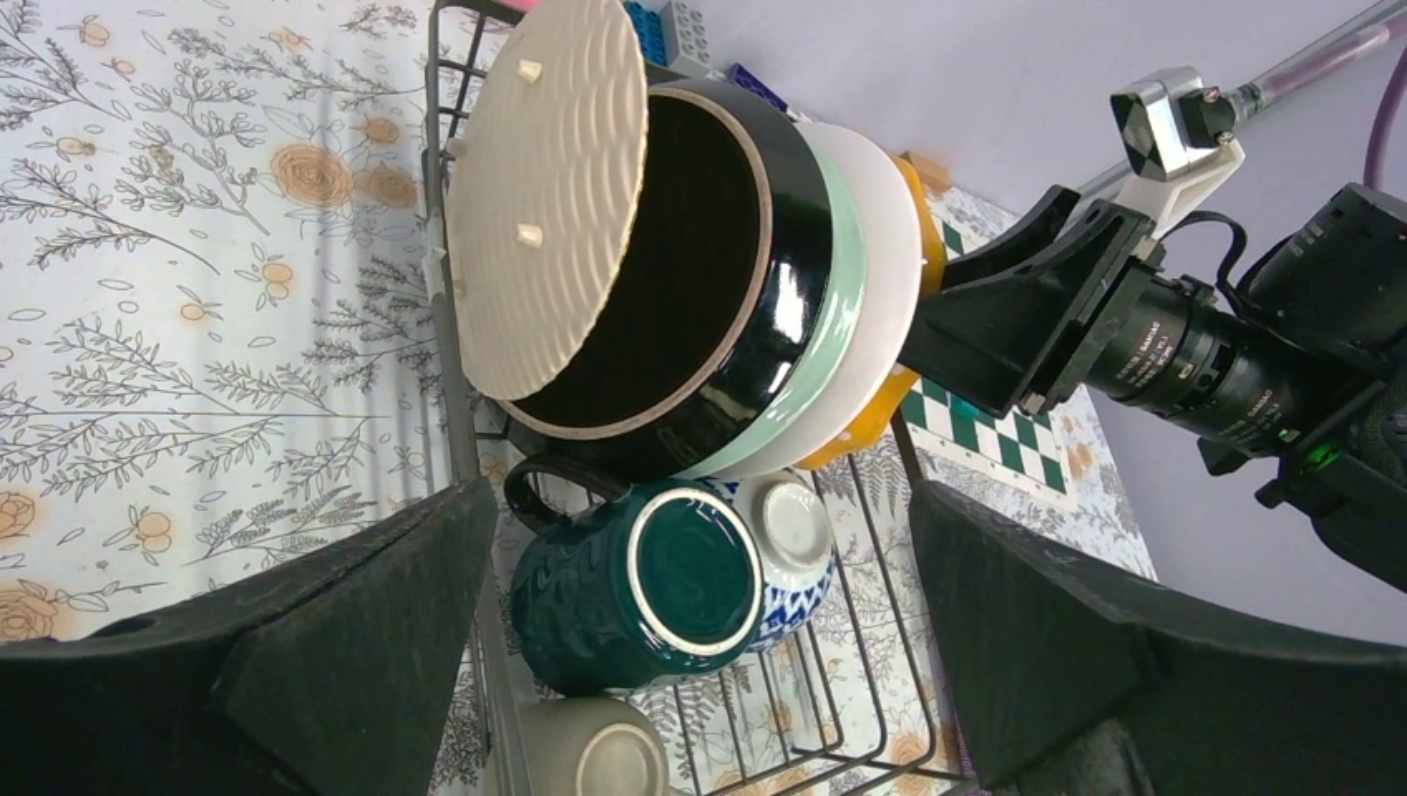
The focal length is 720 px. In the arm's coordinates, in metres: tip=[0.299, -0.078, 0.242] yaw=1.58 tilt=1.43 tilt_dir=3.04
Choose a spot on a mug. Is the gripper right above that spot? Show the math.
Mug: pixel (639, 582)
Going straight down, the gripper lands at: (393, 662)
Offset right in the image ≈ 0.060 m
Offset up in the image ≈ 0.020 m
Image right, in the arm's axes = (cos(yaw), sin(yaw)) = (cos(1.58), sin(1.58)) = (-0.009, 1.000)
Image up, in the arm's axes = (-sin(yaw), cos(yaw)) = (-1.000, -0.009)
Move = offset right · image right + offset up · image up = 0.060 · (-0.009, 1.000) + 0.020 · (-1.000, -0.009) = (-0.021, 0.060) m
Goal = tip + move = (0.299, -0.078) + (-0.021, 0.060) = (0.278, -0.018) m
Distance to move = √((-0.021)² + 0.060²) = 0.064 m
Lined up (within 0.02 m)? 0.064 ≥ 0.02, so no
